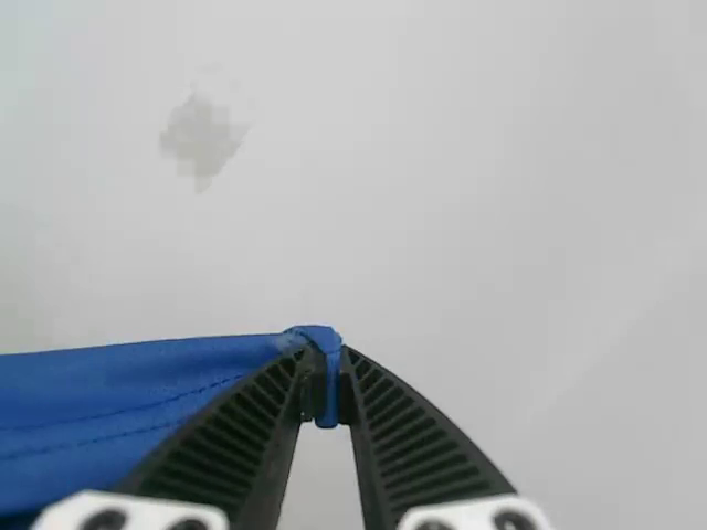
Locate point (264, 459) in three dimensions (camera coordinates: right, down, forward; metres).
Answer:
(-0.018, 0.035, 0.091)

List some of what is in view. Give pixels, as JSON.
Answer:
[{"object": "blue shirt", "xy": [120, 398]}]

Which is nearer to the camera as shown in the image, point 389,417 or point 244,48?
point 389,417

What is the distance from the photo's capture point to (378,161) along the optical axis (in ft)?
1.487

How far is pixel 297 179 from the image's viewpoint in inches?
17.94

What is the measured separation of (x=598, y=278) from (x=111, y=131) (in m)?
0.460

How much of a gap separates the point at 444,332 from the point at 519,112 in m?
0.211

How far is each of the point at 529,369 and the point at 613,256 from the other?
128 mm

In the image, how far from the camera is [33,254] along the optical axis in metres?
0.459

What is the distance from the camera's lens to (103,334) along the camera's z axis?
0.468m

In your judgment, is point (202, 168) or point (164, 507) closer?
point (164, 507)

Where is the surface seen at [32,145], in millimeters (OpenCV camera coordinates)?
(-295, -107, 443)

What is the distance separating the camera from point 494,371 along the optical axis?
18.45 inches

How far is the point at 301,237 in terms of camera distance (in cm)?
46.0

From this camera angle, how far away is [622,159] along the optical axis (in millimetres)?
446

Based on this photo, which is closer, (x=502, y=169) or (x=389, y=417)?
(x=389, y=417)

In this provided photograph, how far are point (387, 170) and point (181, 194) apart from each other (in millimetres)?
189

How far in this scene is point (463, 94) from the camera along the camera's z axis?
17.51 inches
